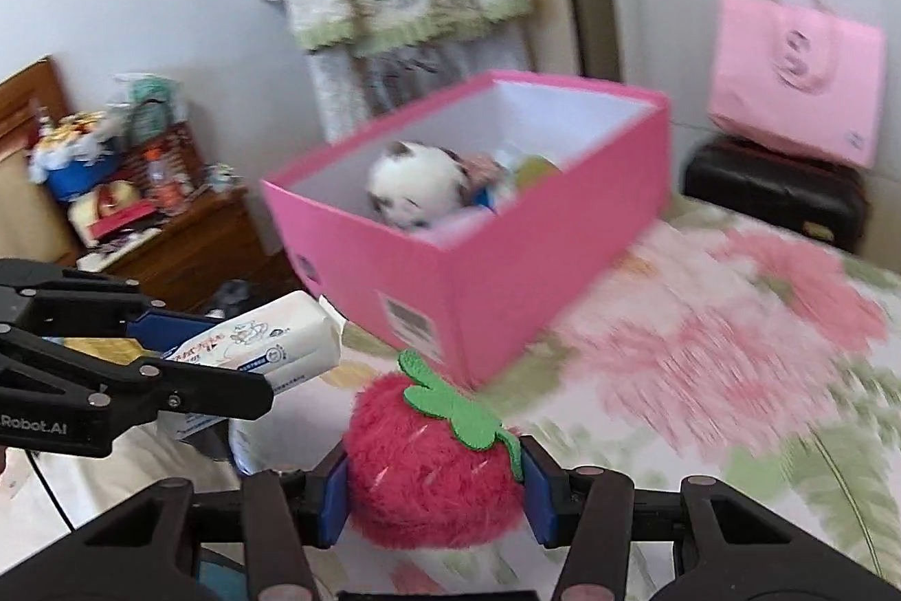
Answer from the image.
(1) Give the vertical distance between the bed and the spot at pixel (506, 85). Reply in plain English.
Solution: It's 10.0 centimetres up.
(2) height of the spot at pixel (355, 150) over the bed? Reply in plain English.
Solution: It's 9.9 centimetres up.
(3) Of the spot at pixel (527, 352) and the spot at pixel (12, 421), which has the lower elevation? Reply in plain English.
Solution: The spot at pixel (527, 352) is lower.
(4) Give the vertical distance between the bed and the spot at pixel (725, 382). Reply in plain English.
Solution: Its height is 0.0 centimetres.
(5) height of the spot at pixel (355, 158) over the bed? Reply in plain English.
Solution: It's 9.2 centimetres up.
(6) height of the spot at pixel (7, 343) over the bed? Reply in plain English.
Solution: It's 18.3 centimetres up.
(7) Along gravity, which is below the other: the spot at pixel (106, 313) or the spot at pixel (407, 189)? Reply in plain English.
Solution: The spot at pixel (407, 189) is lower.
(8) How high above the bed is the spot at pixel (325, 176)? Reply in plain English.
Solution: Its height is 9.2 centimetres.
